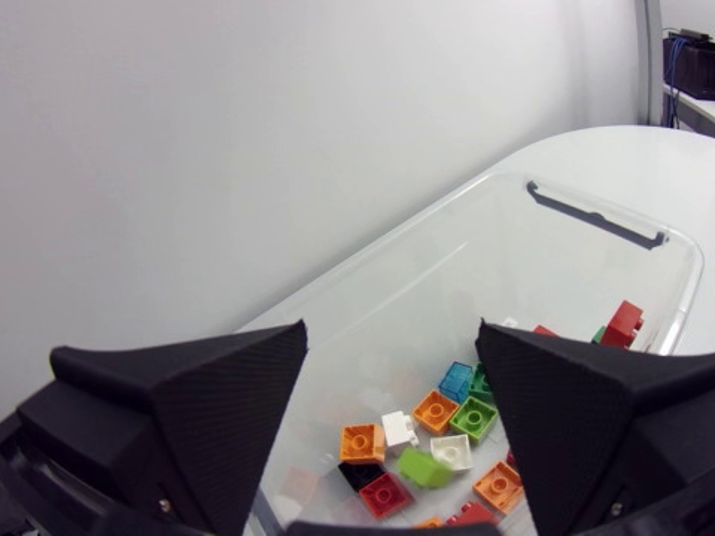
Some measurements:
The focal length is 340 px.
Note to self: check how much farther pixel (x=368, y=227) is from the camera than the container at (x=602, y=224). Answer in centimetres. 35.5
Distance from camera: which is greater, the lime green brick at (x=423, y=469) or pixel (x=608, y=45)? pixel (x=608, y=45)
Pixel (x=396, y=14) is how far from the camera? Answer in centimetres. 40.1
